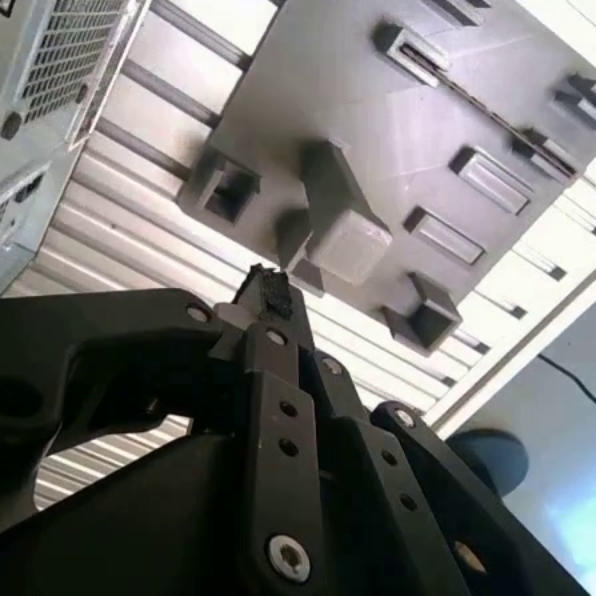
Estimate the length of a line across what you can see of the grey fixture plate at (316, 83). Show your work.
Physical size ≈ 21.3 cm
Opposite edges: (256, 55), (540, 214)
Apparent size = √((540 - 256)² + (214 - 55)²) = 325 px
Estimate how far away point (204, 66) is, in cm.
31.5
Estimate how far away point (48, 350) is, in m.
0.079
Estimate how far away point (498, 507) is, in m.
0.095
